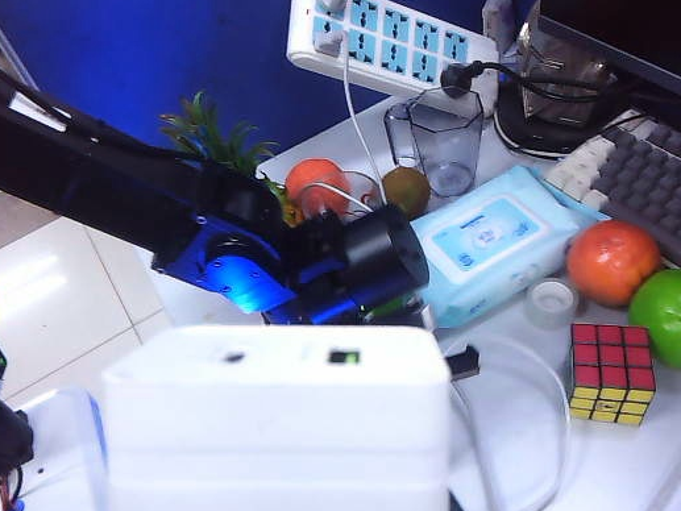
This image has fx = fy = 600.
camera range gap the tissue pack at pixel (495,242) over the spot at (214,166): 216 millimetres
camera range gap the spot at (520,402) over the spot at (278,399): 428 millimetres
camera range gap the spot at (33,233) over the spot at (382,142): 1175 millimetres
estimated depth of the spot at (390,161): 748 millimetres
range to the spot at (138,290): 1706 millimetres
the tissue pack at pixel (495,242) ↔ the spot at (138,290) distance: 1348 millimetres
